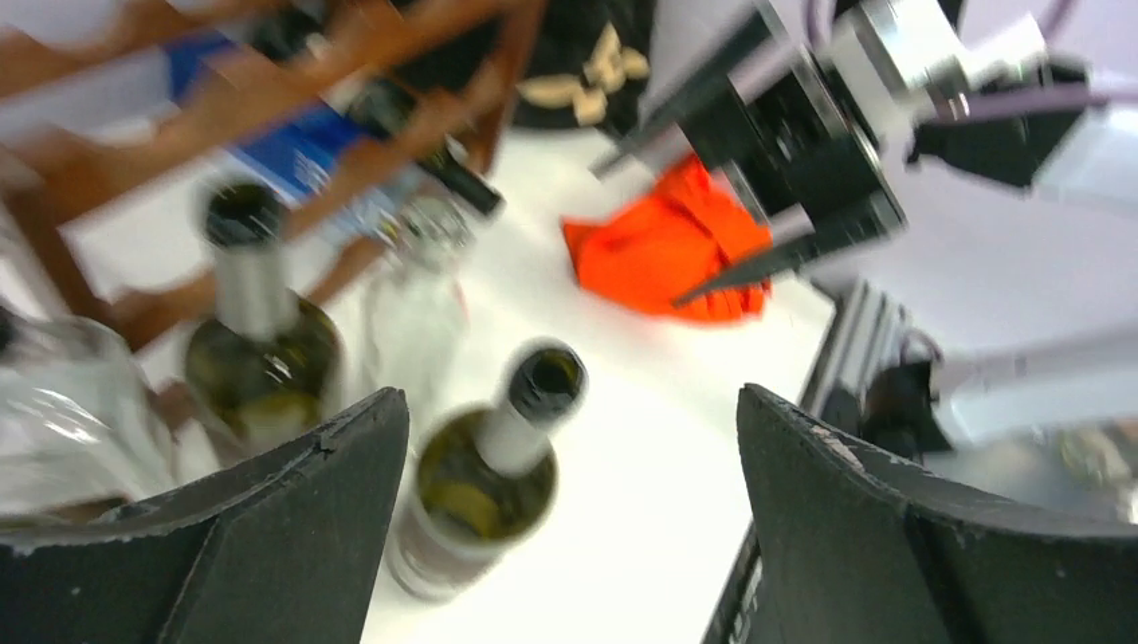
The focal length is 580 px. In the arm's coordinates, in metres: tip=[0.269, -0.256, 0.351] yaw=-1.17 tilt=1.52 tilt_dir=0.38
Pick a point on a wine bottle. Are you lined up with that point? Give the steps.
Wine bottle: pixel (479, 502)
Going straight down, the gripper lands at: (433, 620)
Gap right in the image ≈ -0.001 m
Gap up in the image ≈ 0.021 m
Image right, in the arm's axes = (cos(yaw), sin(yaw)) = (cos(-1.17), sin(-1.17)) = (0.390, -0.921)
Image up, in the arm's axes = (-sin(yaw), cos(yaw)) = (0.921, 0.390)
Move = gap right * image right + gap up * image up = -0.001 * (0.390, -0.921) + 0.021 * (0.921, 0.390) = (0.019, 0.009) m
Target = tip + move = (0.269, -0.256) + (0.019, 0.009) = (0.288, -0.247) m
Distance to move = sqrt(0.019^2 + 0.009^2) = 0.021 m
Lined up (within 0.02 m)? 0.021 >= 0.02, so no
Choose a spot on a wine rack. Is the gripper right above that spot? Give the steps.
Wine rack: pixel (65, 173)
Going straight down, the gripper lands at: (433, 620)
Gap right in the image ≈ -0.190 m
Gap up in the image ≈ 0.114 m
Image right, in the arm's axes = (cos(yaw), sin(yaw)) = (cos(-1.17), sin(-1.17)) = (0.390, -0.921)
Image up, in the arm's axes = (-sin(yaw), cos(yaw)) = (0.921, 0.390)
Move = gap right * image right + gap up * image up = -0.190 * (0.390, -0.921) + 0.114 * (0.921, 0.390) = (0.031, 0.219) m
Target = tip + move = (0.269, -0.256) + (0.031, 0.219) = (0.300, -0.037) m
Distance to move = sqrt(0.031^2 + 0.219^2) = 0.221 m
Lined up (within 0.02 m)? 0.221 >= 0.02, so no
